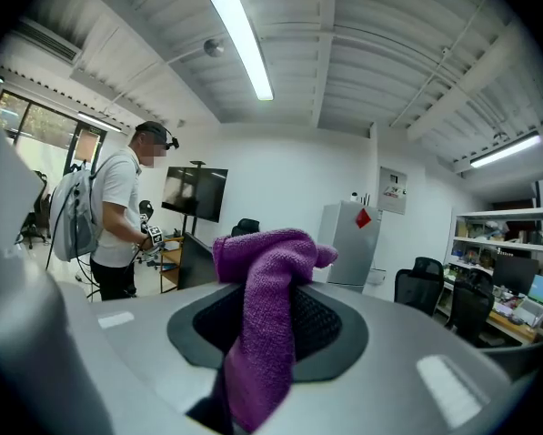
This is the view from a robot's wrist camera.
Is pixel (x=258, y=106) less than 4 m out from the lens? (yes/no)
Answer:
yes
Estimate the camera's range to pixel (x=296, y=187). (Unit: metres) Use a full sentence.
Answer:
The estimated depth of pixel (x=296, y=187) from the camera is 1.789 m.
